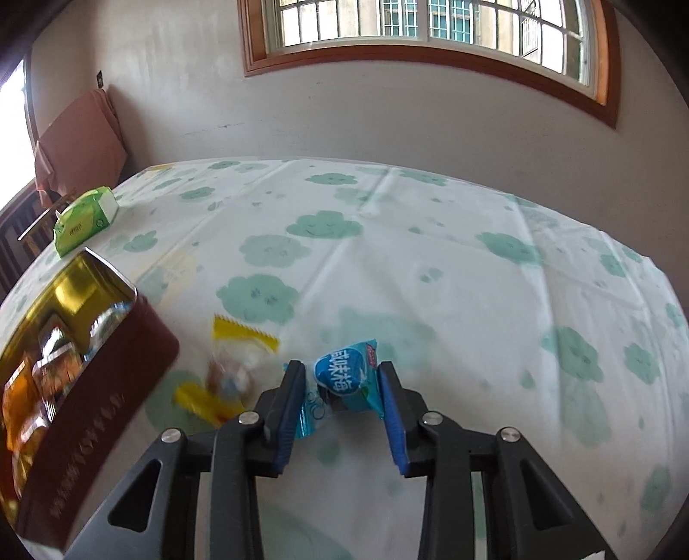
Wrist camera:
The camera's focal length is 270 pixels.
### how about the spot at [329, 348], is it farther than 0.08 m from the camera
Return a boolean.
true

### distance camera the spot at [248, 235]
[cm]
23.5 cm

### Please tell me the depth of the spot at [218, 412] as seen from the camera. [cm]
11.0 cm

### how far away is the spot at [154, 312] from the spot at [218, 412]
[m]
0.072 m

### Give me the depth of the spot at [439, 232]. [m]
0.226 m

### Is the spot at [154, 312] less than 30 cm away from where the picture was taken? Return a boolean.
true

